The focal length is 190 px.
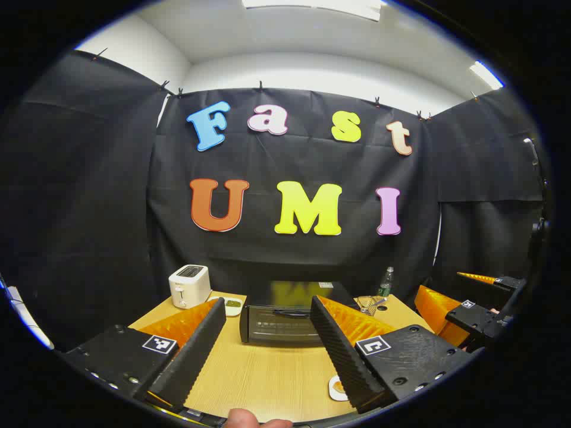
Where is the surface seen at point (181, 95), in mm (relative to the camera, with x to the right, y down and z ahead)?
(-676, -915, 889)

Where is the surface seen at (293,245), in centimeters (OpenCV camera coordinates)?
(4.0, 17.5, 90.9)

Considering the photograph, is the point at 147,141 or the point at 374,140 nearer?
the point at 147,141

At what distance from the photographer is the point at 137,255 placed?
2.309 feet

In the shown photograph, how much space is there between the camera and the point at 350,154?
37.86 inches

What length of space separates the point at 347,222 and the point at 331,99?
85.6 cm

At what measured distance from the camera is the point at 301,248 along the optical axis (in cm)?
90.8

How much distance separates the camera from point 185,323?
0.281 ft

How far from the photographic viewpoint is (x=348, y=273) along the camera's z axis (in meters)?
0.89

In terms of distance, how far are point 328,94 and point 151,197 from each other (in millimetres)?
1242

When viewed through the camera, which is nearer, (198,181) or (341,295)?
(341,295)

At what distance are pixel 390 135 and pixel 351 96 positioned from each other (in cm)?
40.5

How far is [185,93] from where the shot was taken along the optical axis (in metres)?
0.92

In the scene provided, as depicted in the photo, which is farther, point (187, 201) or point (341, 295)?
point (187, 201)

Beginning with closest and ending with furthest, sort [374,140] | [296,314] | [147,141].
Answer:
[296,314] < [147,141] < [374,140]

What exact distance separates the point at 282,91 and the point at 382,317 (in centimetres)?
143.8

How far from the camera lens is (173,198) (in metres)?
0.84

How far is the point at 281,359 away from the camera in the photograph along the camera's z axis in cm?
37.7

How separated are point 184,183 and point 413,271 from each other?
1.39 m

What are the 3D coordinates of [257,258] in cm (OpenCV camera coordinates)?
(-13.5, 24.4, 89.1)

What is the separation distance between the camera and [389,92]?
0.95 meters

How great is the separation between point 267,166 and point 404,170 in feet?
2.51

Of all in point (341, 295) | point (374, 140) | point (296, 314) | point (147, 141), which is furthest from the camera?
point (374, 140)
